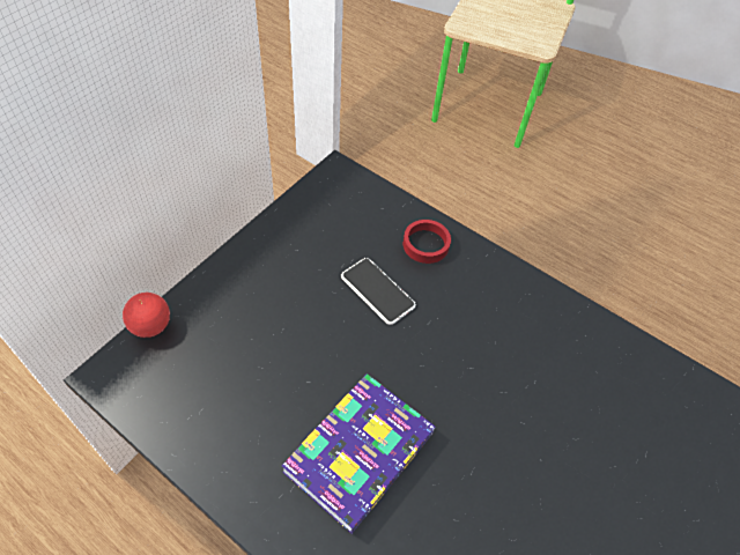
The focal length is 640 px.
Is it more than 380 centimeters from the camera to the spot at pixel [264, 120]? Return JSON.
=> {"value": false}
Measured from the camera, is the phone located at [378, 290] farther than the spot at pixel [416, 480]? Return JSON.
=> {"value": true}
Find the distance between the book located at [357, 452] and the camera. Use cm. Return JSON.
=> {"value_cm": 99.9}
What's the z-distance of the spot at pixel [357, 515] from the camera, in cm? Return JSON.
=> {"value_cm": 94.5}
Need depth of the spot at pixel [679, 512] from the camera. Use cm. Return JSON.
=> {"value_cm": 101.0}
Tell me how far into the scene the spot at pixel [323, 442] sits, measured from the camera. Use cm. Return JSON.
=> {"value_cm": 100.5}
